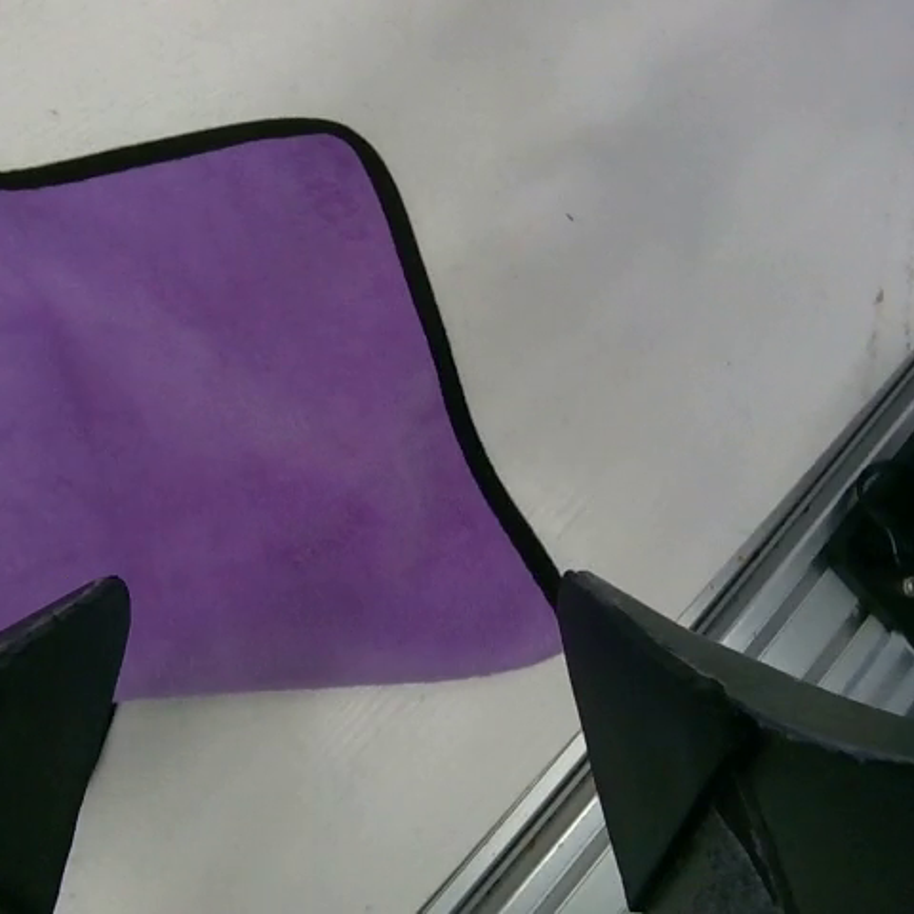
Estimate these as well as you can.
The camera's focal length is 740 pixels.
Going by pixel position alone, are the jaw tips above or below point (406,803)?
Above.
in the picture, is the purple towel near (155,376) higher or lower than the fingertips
Higher.
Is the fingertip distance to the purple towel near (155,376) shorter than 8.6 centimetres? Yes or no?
No.
